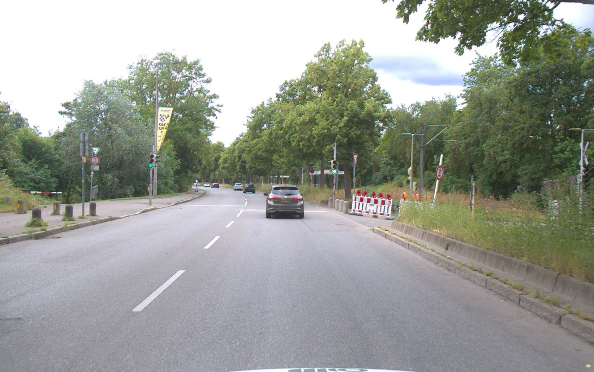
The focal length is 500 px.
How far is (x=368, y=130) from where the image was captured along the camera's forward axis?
115ft

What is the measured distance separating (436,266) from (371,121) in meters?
27.8

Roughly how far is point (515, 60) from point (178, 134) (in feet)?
167

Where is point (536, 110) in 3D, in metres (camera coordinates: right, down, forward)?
(17.99, -5.26, 38.31)

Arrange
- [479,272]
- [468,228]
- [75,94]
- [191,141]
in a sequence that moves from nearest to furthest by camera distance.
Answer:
[479,272]
[468,228]
[75,94]
[191,141]

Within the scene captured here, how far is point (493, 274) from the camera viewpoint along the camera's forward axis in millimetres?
7957

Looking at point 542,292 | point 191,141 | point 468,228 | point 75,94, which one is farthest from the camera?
point 191,141

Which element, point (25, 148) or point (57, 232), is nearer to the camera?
point (57, 232)

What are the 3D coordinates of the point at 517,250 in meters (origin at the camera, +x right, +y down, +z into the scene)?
(3.56, 1.06, 8.26)

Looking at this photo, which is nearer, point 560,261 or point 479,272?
point 560,261

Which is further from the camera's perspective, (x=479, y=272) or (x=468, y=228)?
(x=468, y=228)

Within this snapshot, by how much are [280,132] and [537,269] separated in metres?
36.3

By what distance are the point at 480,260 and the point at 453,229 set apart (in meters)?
2.54

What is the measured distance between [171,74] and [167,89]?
3.08 metres

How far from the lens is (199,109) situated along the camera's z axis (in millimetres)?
62294

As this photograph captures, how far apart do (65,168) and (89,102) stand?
21.6ft

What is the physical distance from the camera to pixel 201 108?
61.7 meters

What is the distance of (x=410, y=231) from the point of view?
1414 centimetres

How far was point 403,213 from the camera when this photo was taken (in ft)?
52.4

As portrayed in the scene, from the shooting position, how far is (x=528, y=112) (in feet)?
127

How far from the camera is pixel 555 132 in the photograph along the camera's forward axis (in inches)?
1572

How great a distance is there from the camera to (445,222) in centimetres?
1170

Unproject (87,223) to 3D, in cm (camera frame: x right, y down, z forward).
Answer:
(-751, 135, 1750)
